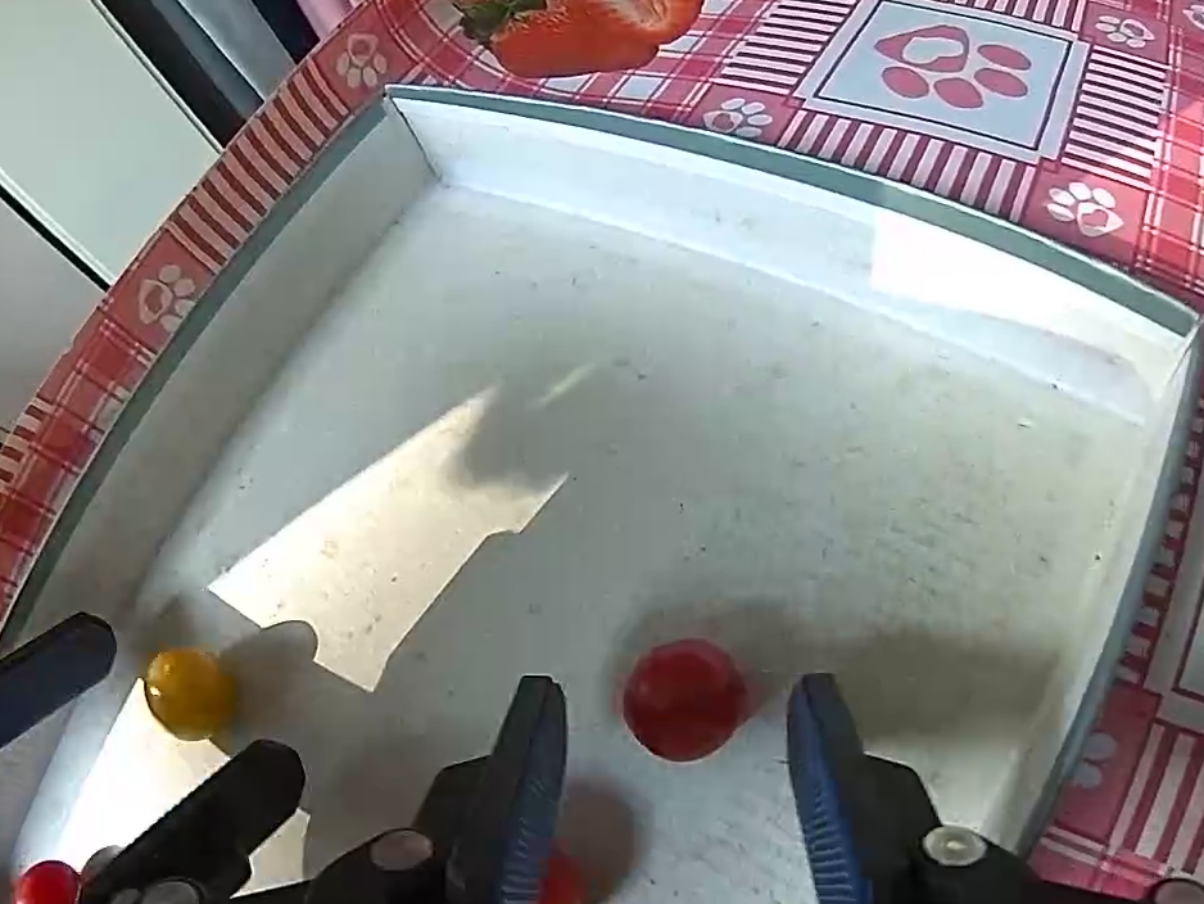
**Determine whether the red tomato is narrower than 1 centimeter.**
no

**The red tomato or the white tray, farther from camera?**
The white tray, by depth.

